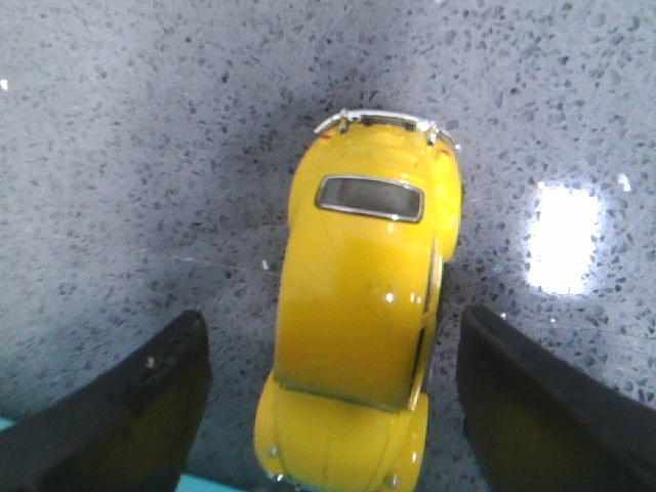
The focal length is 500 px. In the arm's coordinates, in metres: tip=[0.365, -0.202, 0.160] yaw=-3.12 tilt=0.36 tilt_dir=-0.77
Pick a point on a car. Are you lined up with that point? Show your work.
Car: pixel (376, 192)
Spot straight below the gripper: (326, 369)
Gap right in the picture ~ 0.009 m
Gap up in the picture ~ 0.042 m
Picture right, in the arm's axes = (cos(yaw), sin(yaw)) = (cos(-3.12), sin(-3.12)) = (-1.000, -0.022)
Picture up, in the arm's axes = (-sin(yaw), cos(yaw)) = (0.022, -1.000)
Move = gap right * picture right + gap up * picture up = 0.009 * (-1.000, -0.022) + 0.042 * (0.022, -1.000) = (-0.008, -0.042) m
Target = tip + move = (0.365, -0.202) + (-0.008, -0.042) = (0.357, -0.244) m
Distance to move = sqrt((-0.008)**2 + (-0.042)**2) = 0.043 m
Lined up (within 0.02 m)? 0.043 >= 0.02, so no
